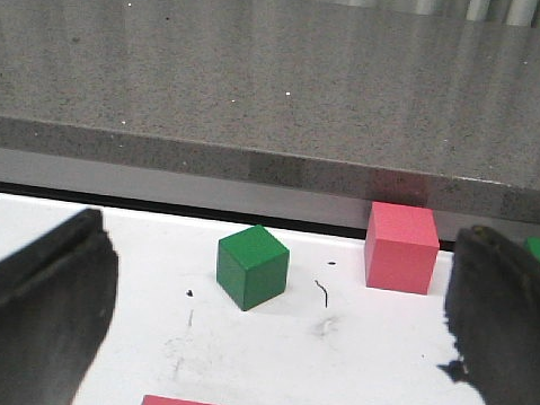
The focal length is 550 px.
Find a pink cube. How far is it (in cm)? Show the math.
Pixel: (401, 236)
Edge pixels: (396, 289), (407, 206)
Apparent size = √((407 - 396)² + (289 - 206)²) = 84 px
Actual size ≈ 8.1 cm
Depth = focal length · actual size / apparent size = 550 · 8.1 / 84 = 53.0 cm
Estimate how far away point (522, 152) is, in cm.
62.4
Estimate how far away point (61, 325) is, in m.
0.088
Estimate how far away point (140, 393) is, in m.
0.420
